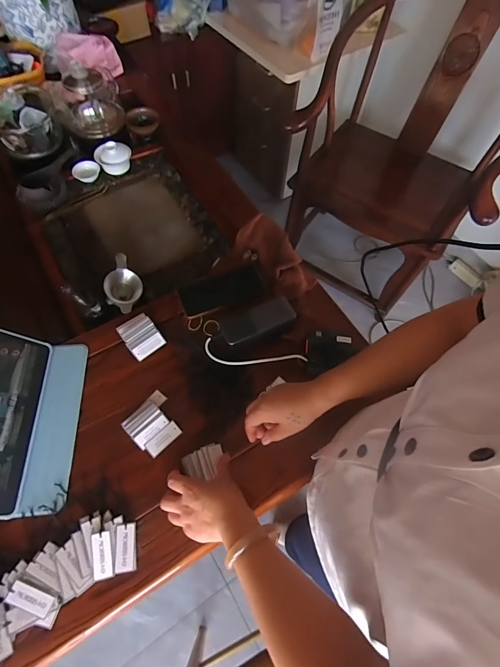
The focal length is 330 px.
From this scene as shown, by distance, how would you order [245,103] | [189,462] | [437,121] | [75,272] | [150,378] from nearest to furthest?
[189,462], [150,378], [75,272], [437,121], [245,103]

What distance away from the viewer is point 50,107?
2.807 feet

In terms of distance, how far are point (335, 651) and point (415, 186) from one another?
1.416m

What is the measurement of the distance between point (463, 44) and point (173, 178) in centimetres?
105.1

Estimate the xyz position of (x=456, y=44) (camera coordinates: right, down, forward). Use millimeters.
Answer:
(660, -925, 1068)

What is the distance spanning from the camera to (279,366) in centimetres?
57.1

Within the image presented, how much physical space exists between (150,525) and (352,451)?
1.082 ft

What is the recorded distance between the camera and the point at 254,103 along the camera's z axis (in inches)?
57.00

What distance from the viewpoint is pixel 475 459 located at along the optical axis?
0.606 ft

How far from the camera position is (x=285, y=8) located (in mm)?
1139

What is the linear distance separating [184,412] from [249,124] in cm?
147.7

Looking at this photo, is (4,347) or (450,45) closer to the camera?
(4,347)

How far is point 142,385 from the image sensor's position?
578mm

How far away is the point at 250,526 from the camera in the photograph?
39.3cm

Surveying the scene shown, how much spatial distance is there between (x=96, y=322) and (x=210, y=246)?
0.996 feet

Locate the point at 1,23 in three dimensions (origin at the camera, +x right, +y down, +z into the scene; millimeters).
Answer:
(-708, -884, 953)

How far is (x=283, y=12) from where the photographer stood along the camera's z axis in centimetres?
115.3

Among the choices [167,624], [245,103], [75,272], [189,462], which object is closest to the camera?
[189,462]

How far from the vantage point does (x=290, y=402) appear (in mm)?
448

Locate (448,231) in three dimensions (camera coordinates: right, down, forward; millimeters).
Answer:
(566, -292, 951)

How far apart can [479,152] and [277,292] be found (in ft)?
4.124

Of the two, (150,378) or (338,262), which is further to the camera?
(338,262)

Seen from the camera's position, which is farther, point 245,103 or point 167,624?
point 245,103
